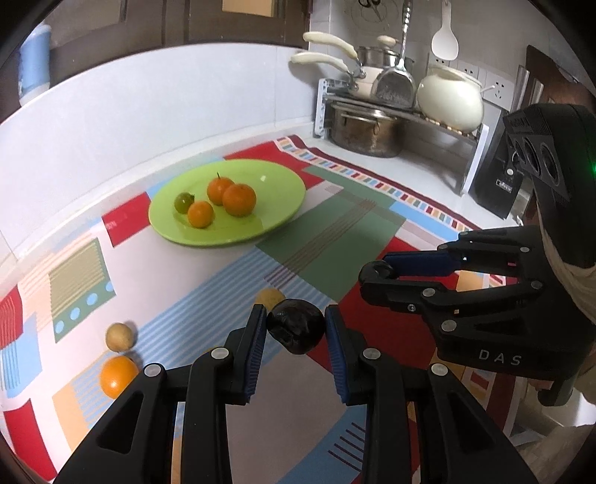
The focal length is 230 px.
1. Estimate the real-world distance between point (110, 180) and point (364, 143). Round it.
50 centimetres
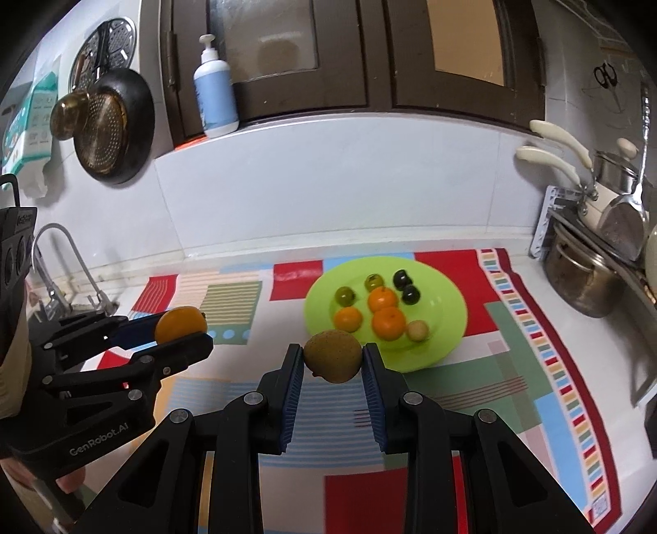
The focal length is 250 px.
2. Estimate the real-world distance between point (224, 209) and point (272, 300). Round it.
17 centimetres
